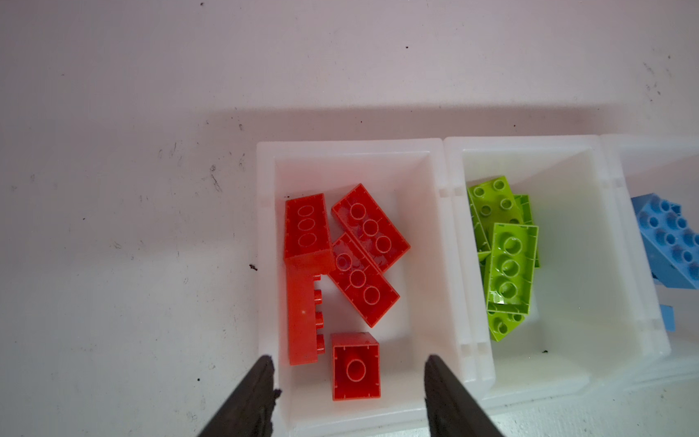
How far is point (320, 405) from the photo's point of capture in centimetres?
18.7

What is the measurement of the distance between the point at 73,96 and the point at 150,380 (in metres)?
0.231

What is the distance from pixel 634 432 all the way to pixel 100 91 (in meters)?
0.548

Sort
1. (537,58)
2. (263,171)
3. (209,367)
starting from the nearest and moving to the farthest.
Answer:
(263,171), (209,367), (537,58)

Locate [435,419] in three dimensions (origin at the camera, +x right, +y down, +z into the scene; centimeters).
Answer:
(2.6, 5.6, 8.3)

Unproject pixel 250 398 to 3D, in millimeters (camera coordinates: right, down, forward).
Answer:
(-26, 45, 74)

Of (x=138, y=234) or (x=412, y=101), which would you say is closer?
(x=138, y=234)

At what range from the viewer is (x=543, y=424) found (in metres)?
0.236

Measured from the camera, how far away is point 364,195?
0.741 ft

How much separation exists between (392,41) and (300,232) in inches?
8.69

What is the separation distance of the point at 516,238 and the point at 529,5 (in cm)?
28.9

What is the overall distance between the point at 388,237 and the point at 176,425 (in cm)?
20.3

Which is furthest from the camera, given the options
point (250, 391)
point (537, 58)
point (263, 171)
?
point (537, 58)

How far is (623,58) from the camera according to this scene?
1.071 ft

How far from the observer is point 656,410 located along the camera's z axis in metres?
0.251

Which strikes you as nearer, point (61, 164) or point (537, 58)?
point (61, 164)

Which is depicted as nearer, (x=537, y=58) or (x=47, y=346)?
(x=47, y=346)

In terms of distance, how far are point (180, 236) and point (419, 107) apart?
9.69 inches

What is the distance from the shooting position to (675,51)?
0.340 meters

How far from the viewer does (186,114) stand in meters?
0.246

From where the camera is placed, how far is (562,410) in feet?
0.791

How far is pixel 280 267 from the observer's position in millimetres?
168

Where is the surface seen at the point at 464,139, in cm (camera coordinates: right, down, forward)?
(7.8, -4.9, 18.5)
